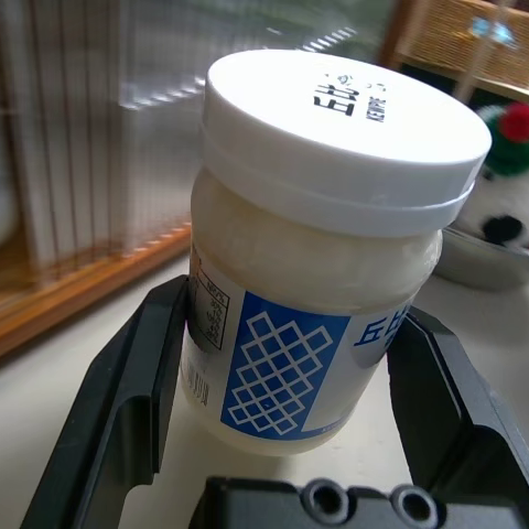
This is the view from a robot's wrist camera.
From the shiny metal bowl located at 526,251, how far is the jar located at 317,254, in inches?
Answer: ~8.0 inches
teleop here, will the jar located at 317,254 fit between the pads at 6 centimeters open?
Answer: yes
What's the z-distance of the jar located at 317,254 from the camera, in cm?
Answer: ~7.3 centimeters
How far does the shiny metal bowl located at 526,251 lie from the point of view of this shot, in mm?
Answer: ~228 millimeters
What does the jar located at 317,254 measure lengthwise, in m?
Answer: ~0.097 meters
